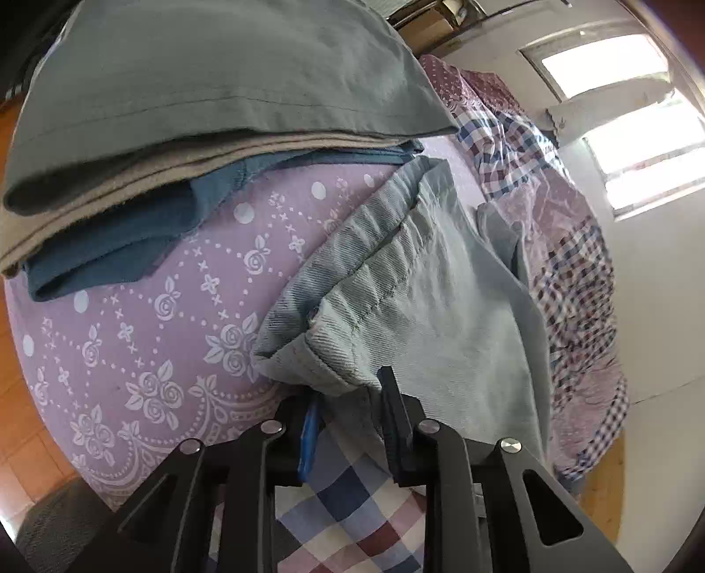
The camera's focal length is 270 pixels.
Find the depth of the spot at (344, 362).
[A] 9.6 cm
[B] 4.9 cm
A
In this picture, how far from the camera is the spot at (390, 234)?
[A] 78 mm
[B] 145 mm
B
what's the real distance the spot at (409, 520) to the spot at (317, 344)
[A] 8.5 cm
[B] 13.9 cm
B
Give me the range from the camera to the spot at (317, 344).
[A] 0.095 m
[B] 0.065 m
A
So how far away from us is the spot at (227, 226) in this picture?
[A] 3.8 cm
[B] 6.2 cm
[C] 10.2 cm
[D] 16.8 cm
C
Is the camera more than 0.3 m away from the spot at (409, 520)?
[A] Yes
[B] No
B
